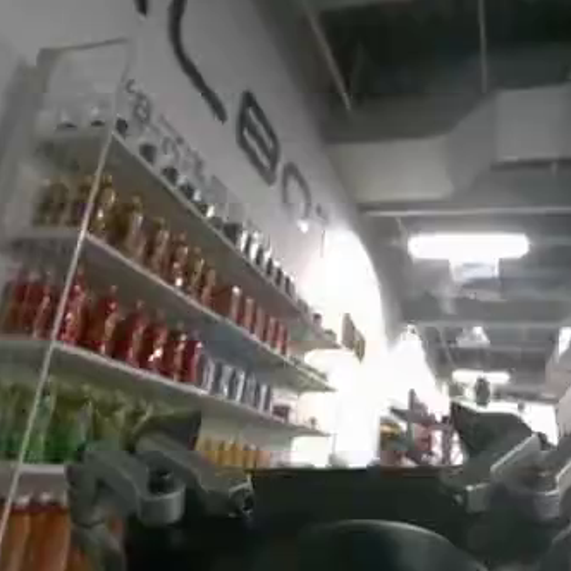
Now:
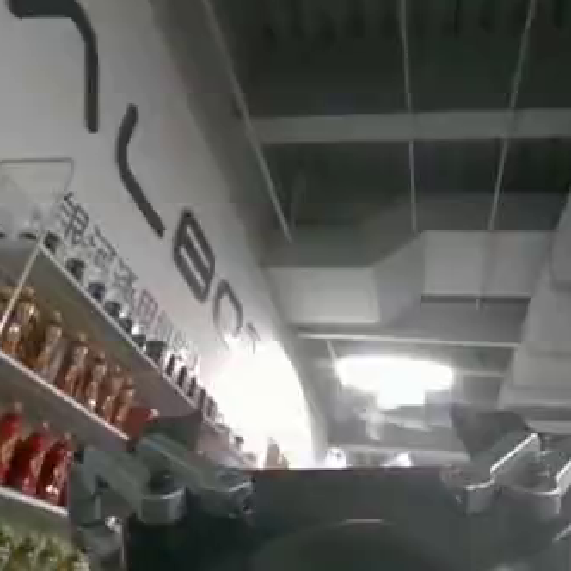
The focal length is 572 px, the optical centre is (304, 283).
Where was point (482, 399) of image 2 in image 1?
[560, 269]
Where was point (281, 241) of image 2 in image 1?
[344, 117]
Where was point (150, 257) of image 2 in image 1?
[215, 141]
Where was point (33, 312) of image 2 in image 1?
[114, 199]
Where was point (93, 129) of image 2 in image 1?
[144, 11]
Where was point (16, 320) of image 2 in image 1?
[100, 207]
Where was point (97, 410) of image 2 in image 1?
[183, 289]
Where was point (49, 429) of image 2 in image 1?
[143, 308]
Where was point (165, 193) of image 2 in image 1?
[224, 74]
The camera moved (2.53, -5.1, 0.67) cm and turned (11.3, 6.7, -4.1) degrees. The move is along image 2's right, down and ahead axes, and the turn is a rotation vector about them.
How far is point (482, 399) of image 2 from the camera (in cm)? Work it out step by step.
Same point in image 1: (560, 269)
Lens distortion: small
With the camera's turn undone = (560, 269) rotated by (-11.3, -6.7, 4.1) degrees = (483, 397)
Disparity in y = 397 - 399 = -2 px, too small to triangulate
Estimated depth ≈ 692.5 cm
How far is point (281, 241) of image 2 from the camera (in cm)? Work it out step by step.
Same point in image 1: (344, 117)
Lens distortion: small
With the camera's turn undone = (344, 117) rotated by (-11.3, -6.7, 4.1) degrees = (284, 235)
Disparity in y = 235 - 241 = -6 px, too small to triangulate
Estimated depth ≈ 528.7 cm
